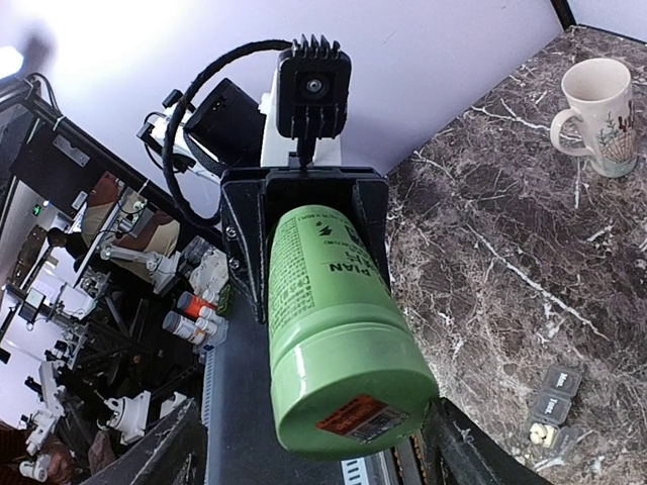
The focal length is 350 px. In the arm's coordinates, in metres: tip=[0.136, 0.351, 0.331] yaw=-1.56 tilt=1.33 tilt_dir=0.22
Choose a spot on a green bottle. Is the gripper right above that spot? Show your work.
Green bottle: pixel (354, 384)
Spot straight below the gripper: (314, 418)
Error right in the picture ≈ 0.021 m
Error up in the picture ≈ 0.003 m
Picture right, in the arm's axes = (cos(yaw), sin(yaw)) = (cos(-1.56), sin(-1.56)) = (0.011, -1.000)
Picture up, in the arm's axes = (-sin(yaw), cos(yaw)) = (1.000, 0.011)
Move = error right × picture right + error up × picture up = 0.021 × (0.011, -1.000) + 0.003 × (1.000, 0.011) = (0.003, -0.021) m
New position = tip + move = (0.136, 0.351) + (0.003, -0.021) = (0.139, 0.330) m
Distance to move = √(0.003² + (-0.021)²) = 0.021 m
Lined up (within 0.02 m)? 0.021 ≥ 0.02, so no
